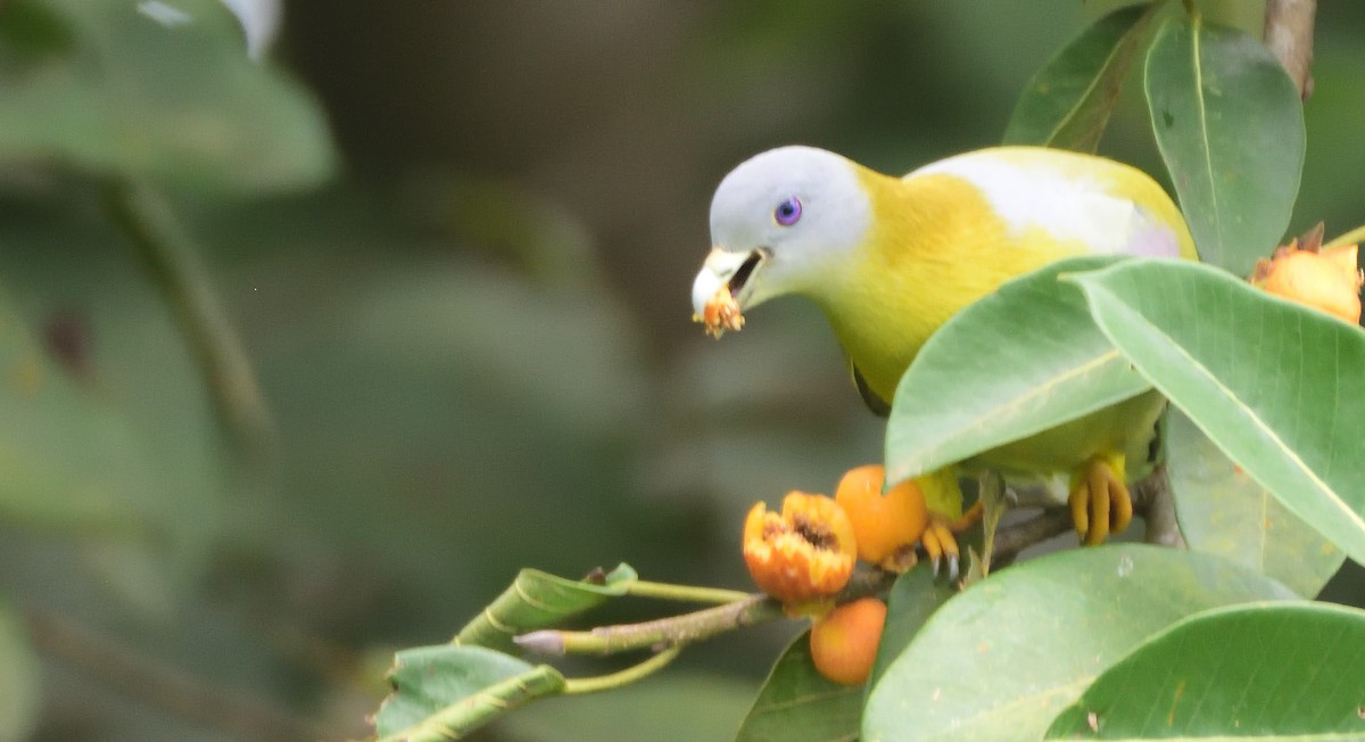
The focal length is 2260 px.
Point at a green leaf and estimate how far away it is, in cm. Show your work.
Pixel: (1006, 373)
Opposite edges: (886, 447), (1118, 258)
Size in the image = sqrt((1118 - 886)^2 + (447 - 258)^2) = 299 px
True size: about 7.3 cm
Distance from the camera = focal length * true size / size in the image = 2260 * 7.3 / 299 = 55.2 cm
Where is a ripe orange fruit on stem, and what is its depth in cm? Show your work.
Pixel: (800, 549)
Opposite edges: (744, 545), (855, 551)
Size in the image = sqrt((855 - 744)^2 + (551 - 545)^2) = 111 px
True size: about 3.1 cm
Distance from the camera = focal length * true size / size in the image = 2260 * 3.1 / 111 = 63.1 cm
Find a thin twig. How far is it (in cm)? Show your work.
Pixel: (688, 621)
Opposite edges: (521, 646), (893, 580)
Size in the image = sqrt((893 - 521)^2 + (646 - 580)^2) = 378 px
True size: about 10.1 cm
Distance from the camera = focal length * true size / size in the image = 2260 * 10.1 / 378 = 60.4 cm
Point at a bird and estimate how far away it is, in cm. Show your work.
Pixel: (934, 277)
Opposite edges: (721, 182), (1163, 400)
Size in the image = sqrt((1163 - 721)^2 + (400 - 182)^2) = 493 px
True size: about 15.3 cm
Distance from the camera = focal length * true size / size in the image = 2260 * 15.3 / 493 = 70.1 cm
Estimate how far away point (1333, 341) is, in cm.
52.4
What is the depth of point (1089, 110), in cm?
76.2
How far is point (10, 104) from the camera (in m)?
0.94
